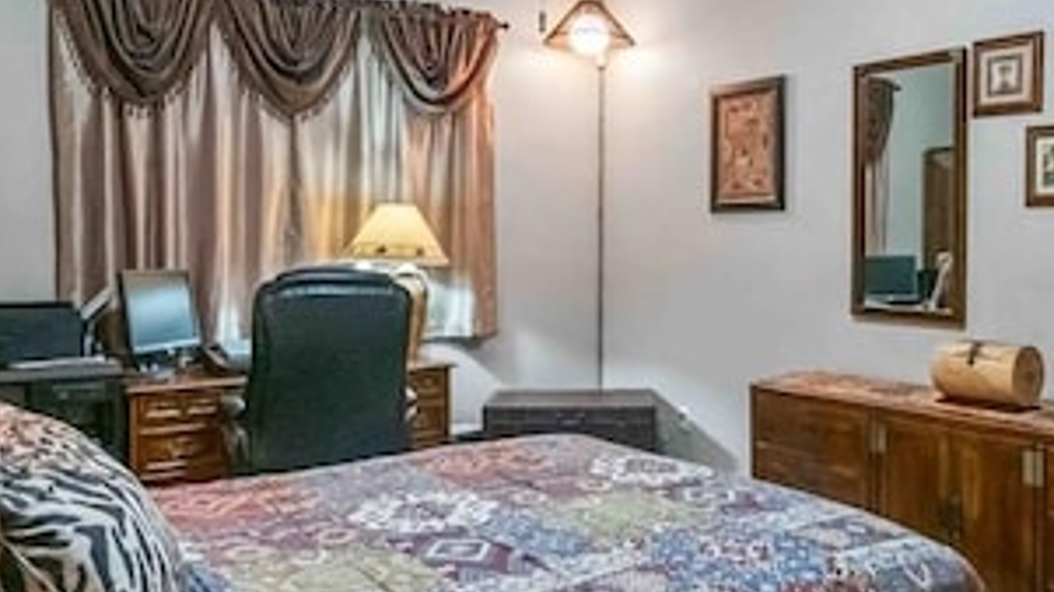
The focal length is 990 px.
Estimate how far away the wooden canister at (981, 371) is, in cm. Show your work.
Endpoints: (930, 369), (1044, 381)
Physical span ≈ 37.7 cm
Span in pixels = sqrt((1044 - 930)^2 + (381 - 369)^2) = 115 px
Depth = focal length * physical span / span in pixels = 990 * 37.7 / 115 = 324.5 cm
